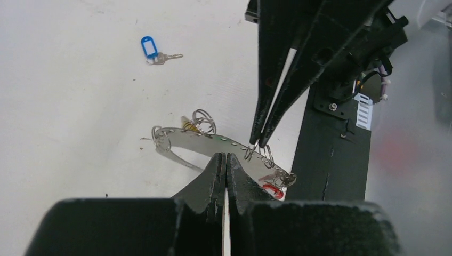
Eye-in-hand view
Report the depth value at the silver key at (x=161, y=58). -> roughly 40.8 centimetres
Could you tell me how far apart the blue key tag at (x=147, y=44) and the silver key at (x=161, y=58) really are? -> roughly 3.7 centimetres
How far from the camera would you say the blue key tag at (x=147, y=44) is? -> roughly 41.1 centimetres
